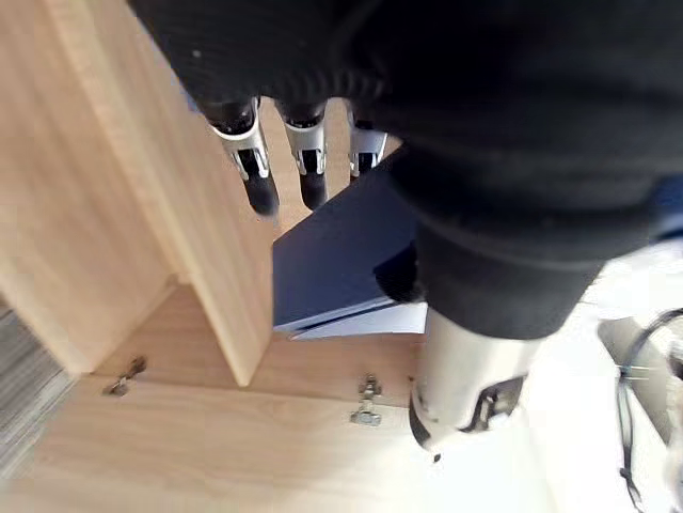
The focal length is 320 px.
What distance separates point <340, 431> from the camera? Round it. That's 57 cm.
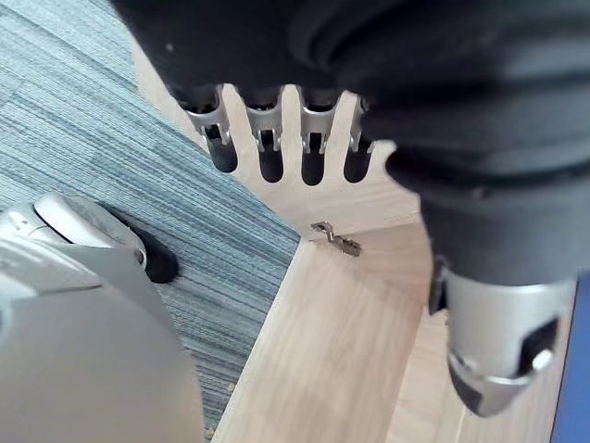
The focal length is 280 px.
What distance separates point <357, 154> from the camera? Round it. That's 13 cm.
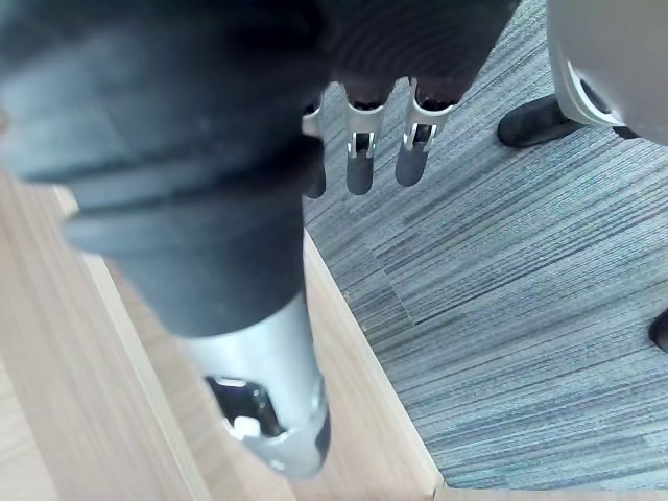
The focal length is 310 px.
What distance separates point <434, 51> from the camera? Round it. That's 6 cm.
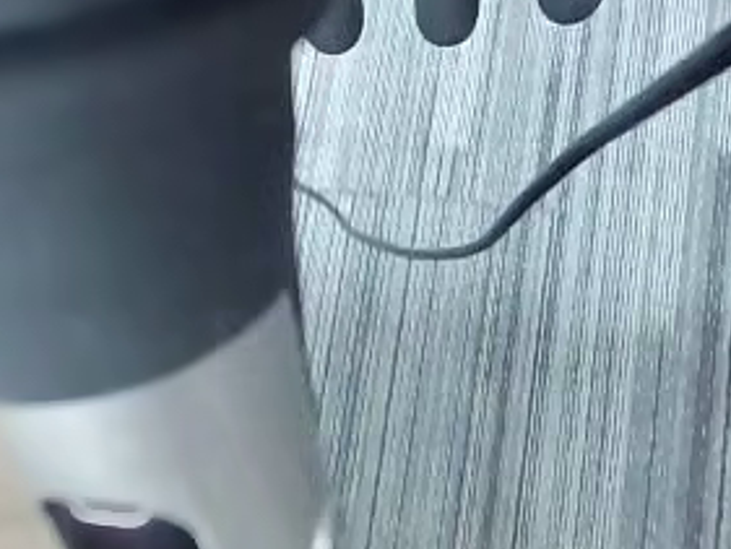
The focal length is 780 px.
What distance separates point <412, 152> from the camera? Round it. That's 66 cm.
